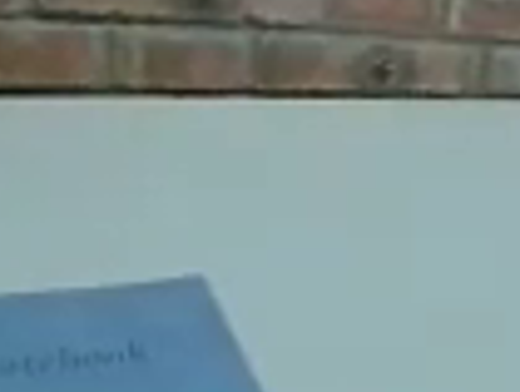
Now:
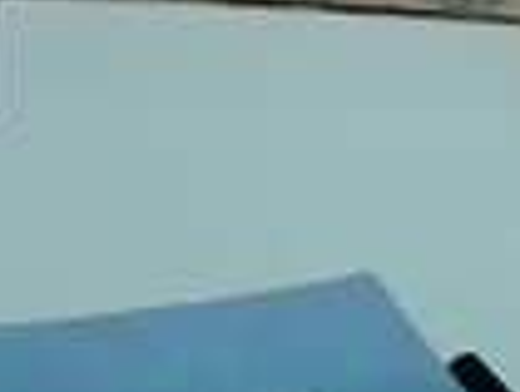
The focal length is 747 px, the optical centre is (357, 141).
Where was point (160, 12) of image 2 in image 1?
[110, 104]
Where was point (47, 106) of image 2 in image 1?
[9, 178]
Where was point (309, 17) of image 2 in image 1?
[236, 102]
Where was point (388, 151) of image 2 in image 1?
[264, 200]
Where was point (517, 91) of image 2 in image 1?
[403, 153]
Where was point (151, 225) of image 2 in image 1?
[60, 249]
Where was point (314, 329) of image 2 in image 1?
[148, 309]
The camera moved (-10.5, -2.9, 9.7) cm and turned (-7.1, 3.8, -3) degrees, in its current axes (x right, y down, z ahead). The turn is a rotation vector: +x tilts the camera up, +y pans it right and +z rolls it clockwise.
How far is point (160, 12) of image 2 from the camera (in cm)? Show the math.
In image 1: (110, 104)
Lens distortion: too large to triangulate
Estimated depth ≈ 44.7 cm
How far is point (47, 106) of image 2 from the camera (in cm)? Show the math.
In image 1: (9, 178)
Lens distortion: too large to triangulate
Estimated depth ≈ 32.1 cm
